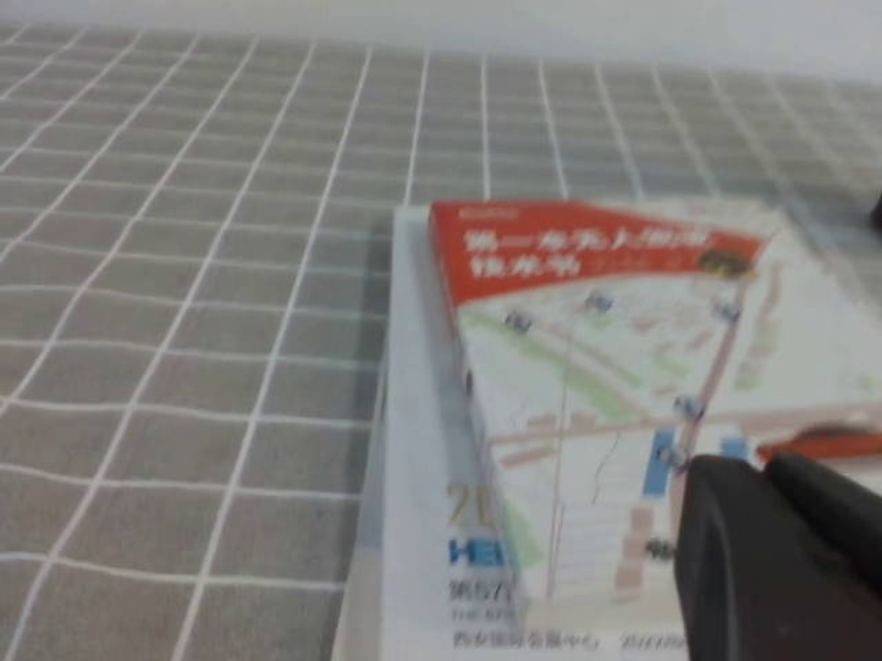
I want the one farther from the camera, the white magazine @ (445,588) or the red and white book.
red and white book
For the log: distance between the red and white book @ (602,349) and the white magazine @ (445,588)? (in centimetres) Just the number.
11.9
